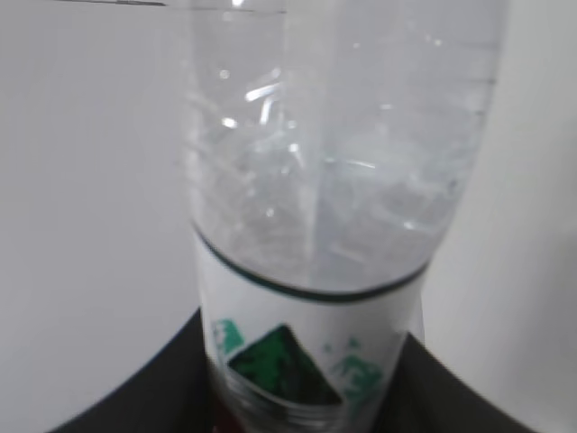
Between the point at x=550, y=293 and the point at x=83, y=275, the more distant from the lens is the point at x=83, y=275.
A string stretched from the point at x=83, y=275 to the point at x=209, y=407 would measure 28cm.
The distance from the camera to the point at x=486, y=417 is 7cm.
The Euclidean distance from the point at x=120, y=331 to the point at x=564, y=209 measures 29cm.
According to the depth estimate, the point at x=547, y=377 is 21cm from the camera.
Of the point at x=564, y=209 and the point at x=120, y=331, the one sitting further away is the point at x=120, y=331.
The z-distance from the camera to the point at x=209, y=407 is 9cm.
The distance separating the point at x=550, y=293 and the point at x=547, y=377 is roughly 4cm.
